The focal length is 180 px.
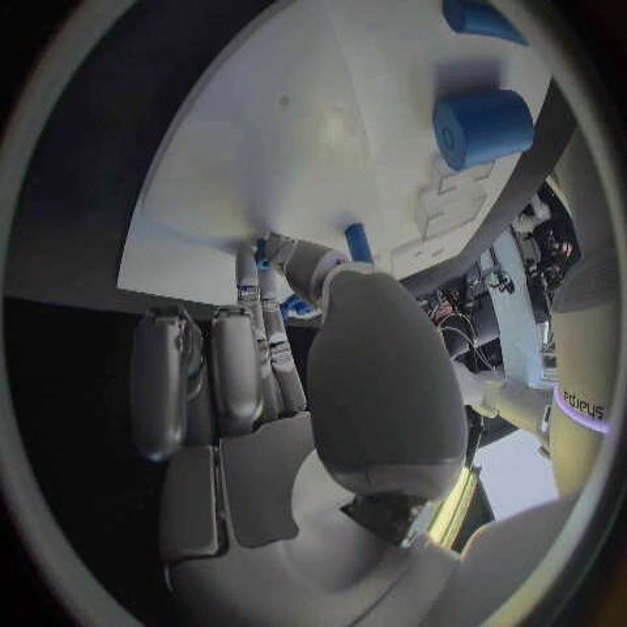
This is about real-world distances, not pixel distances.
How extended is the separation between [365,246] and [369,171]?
4.4 centimetres

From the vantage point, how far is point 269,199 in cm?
9.7

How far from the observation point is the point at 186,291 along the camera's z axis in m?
0.175

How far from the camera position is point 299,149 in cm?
7.5

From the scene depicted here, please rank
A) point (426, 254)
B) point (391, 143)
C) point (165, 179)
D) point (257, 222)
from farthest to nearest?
point (426, 254)
point (257, 222)
point (391, 143)
point (165, 179)

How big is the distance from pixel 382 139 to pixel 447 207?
0.301 ft

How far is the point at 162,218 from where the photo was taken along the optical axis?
0.078 meters

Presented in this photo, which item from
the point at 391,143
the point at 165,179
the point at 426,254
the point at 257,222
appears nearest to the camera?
the point at 165,179

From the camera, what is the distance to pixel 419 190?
0.391 ft

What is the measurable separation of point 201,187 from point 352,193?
0.096 metres

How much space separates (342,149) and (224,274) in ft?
0.458

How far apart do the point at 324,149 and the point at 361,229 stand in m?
0.064

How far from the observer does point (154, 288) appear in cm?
14.3

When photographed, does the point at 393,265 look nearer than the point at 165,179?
No

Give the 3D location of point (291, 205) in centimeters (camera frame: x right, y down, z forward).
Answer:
(-1.2, -5.6, 10.8)

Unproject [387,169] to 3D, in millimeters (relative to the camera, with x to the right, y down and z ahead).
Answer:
(52, -77, 97)

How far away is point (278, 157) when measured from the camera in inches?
2.97

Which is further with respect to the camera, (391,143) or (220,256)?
(220,256)

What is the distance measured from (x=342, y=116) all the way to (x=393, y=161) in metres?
0.049

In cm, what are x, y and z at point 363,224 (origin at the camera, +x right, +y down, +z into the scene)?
(4.9, -6.3, 14.7)

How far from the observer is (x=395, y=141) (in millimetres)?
79

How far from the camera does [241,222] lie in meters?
0.106
